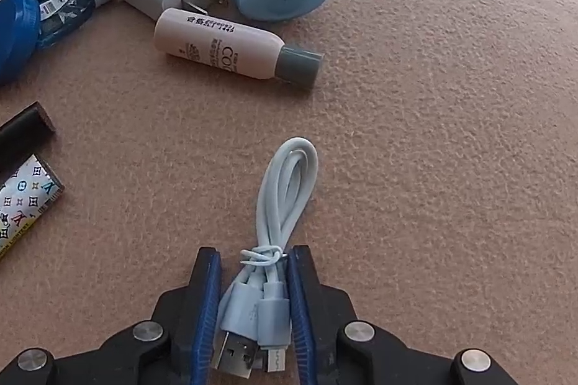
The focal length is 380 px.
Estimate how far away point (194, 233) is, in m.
0.130
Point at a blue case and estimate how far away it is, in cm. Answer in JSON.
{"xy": [20, 27], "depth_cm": 14.8}
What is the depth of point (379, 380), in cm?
6.1
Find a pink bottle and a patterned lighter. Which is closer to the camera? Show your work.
Pink bottle: at (223, 42), depth ≈ 14.5 cm
Patterned lighter: at (3, 225), depth ≈ 12.3 cm
Depths: 12.3 < 14.5
Answer: patterned lighter
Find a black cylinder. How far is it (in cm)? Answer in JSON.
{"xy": [3, 149], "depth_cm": 13.6}
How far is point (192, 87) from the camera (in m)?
0.158
